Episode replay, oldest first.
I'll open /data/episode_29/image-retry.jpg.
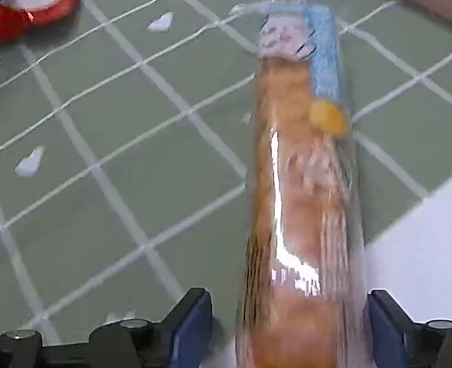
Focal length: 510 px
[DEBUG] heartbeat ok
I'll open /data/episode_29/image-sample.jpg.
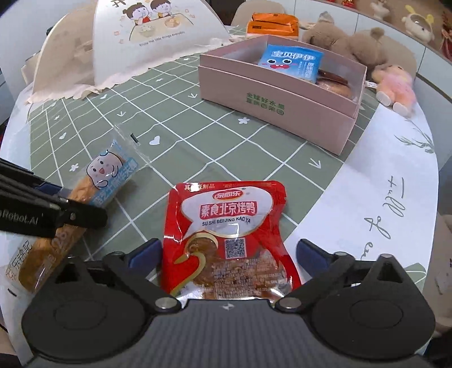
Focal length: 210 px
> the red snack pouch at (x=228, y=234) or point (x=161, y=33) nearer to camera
It looks like the red snack pouch at (x=228, y=234) is nearer.
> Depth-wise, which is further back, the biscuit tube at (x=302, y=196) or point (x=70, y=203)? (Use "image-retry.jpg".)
Looks like point (x=70, y=203).
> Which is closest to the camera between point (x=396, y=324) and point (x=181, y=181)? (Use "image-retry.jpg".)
Point (x=396, y=324) is nearer.
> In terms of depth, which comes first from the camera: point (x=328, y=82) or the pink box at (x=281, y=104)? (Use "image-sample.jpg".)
Should be the pink box at (x=281, y=104).
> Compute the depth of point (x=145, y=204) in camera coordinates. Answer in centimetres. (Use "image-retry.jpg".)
20.6 cm from the camera.
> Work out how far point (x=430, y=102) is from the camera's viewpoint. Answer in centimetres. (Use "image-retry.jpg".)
The depth is 21.5 cm.
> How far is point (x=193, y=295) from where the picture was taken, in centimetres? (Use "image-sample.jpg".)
That's 11.2 cm.
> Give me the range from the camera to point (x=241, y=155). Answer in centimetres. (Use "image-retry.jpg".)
Point (x=241, y=155) sits about 21.3 cm away.
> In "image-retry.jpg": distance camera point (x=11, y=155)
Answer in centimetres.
Around 23.7 cm.
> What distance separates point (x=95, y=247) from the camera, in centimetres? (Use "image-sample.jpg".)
15.1 cm from the camera.
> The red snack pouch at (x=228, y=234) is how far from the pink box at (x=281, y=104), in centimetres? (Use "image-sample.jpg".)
It's about 15.7 cm.
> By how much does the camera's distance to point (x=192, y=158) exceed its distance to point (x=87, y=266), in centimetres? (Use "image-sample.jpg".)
That's about 13.7 cm.
